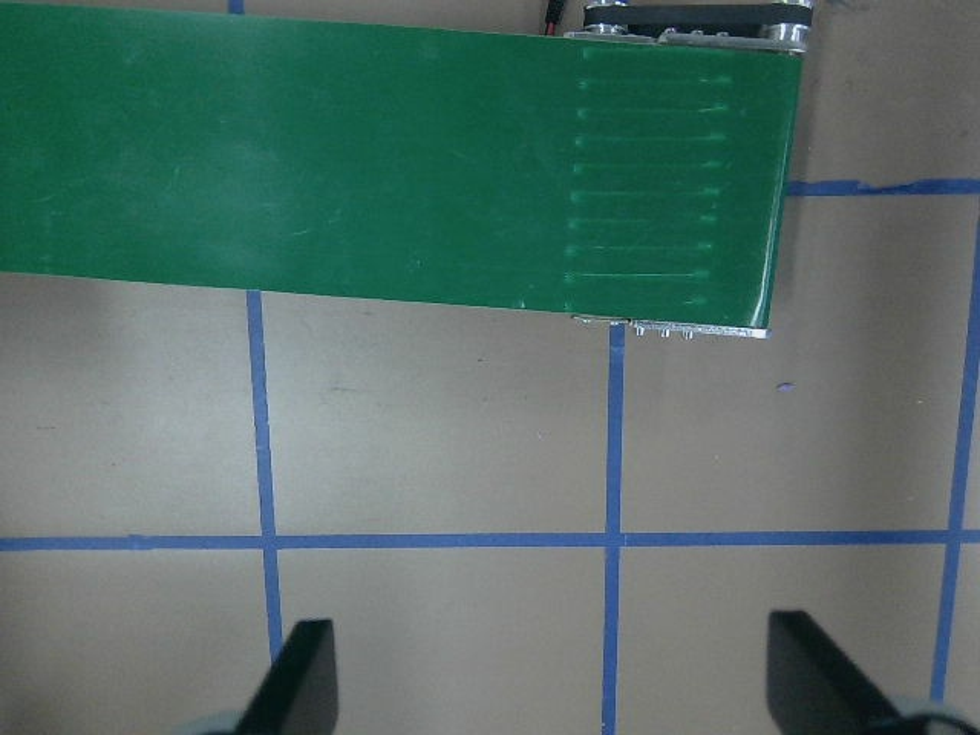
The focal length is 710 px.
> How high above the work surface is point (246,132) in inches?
Its height is 2.6 inches.
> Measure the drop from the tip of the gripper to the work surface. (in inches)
The drop is 13.1 inches.
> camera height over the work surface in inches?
The camera is at 18.9 inches.
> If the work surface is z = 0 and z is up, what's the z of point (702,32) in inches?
Its height is 2.5 inches.
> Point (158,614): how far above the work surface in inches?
It's 0.0 inches up.
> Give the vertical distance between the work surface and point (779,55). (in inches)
It's 2.9 inches up.
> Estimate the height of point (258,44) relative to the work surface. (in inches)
It's 2.6 inches up.
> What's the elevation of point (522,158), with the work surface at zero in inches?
Its height is 2.7 inches.
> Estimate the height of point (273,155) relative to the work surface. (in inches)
It's 2.7 inches up.
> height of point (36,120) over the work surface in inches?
Its height is 2.6 inches.
